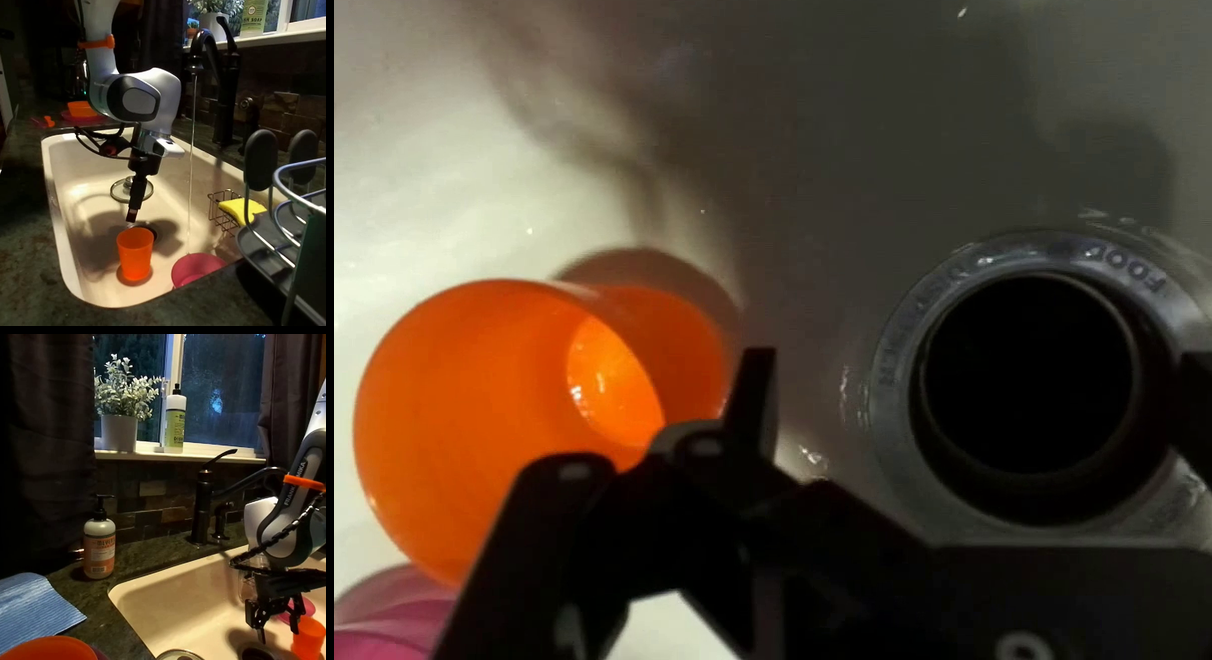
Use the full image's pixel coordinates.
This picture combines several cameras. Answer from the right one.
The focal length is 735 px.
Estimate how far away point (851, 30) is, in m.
0.234
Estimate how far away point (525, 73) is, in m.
0.244
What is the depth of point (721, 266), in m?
0.247
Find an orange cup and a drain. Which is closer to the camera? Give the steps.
Orange cup: pixel (478, 419), depth ≈ 19.9 cm
Drain: pixel (1030, 389), depth ≈ 24.4 cm
Depths: 19.9 < 24.4
Closer to the camera: orange cup
